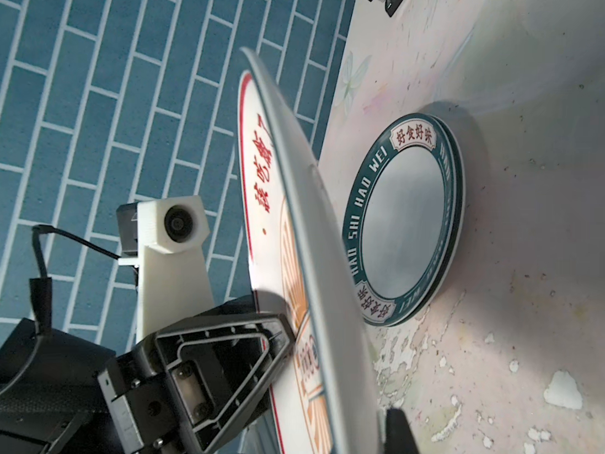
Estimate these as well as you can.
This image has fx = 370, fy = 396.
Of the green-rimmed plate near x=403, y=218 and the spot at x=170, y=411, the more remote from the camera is the green-rimmed plate near x=403, y=218.
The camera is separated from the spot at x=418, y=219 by 32.0 centimetres.
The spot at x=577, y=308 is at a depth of 17.6 centimetres.
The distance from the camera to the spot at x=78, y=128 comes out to 58.8 centimetres.
